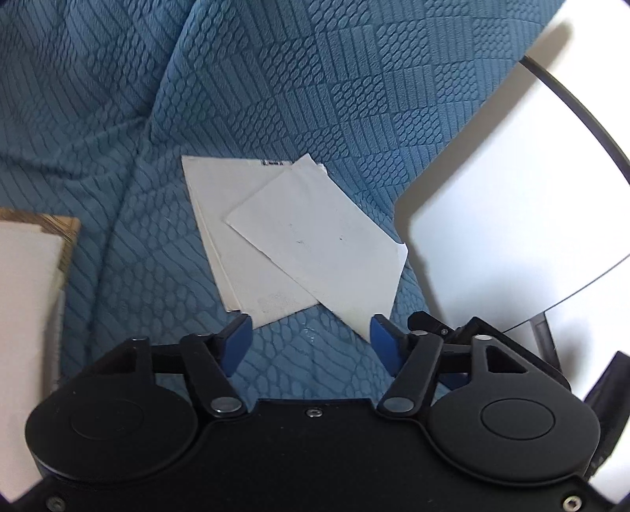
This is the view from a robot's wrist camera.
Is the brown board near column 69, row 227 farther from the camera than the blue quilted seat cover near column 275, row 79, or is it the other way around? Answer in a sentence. Given the brown board near column 69, row 227 and the blue quilted seat cover near column 275, row 79, the farther one from the lens is the blue quilted seat cover.
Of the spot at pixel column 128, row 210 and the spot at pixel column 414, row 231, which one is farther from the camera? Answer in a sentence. Measured from the camera, the farther of the spot at pixel column 414, row 231 and the spot at pixel column 128, row 210 is the spot at pixel column 414, row 231.
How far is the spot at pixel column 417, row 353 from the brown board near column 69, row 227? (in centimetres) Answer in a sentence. The 3D distance between the spot at pixel column 417, row 353 and the brown board near column 69, row 227 comes to 23.4 cm.
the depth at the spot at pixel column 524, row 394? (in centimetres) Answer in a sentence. In camera coordinates, the spot at pixel column 524, row 394 has a depth of 5.3 cm.
